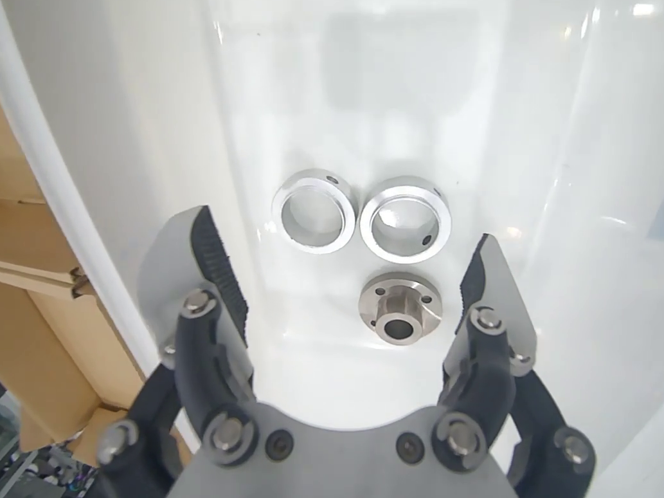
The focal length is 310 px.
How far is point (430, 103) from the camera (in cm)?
14.7
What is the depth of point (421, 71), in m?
0.141
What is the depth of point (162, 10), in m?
0.146
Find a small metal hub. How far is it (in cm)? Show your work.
Position in the image: (398, 305)
Edges: (376, 332), (425, 280)
Size in the image = sqrt((425 - 376)^2 + (332 - 280)^2) = 71 px
Physical size: about 4.5 cm
Depth = focal length * physical size / size in the image = 310 * 4.5 / 71 = 19.6 cm
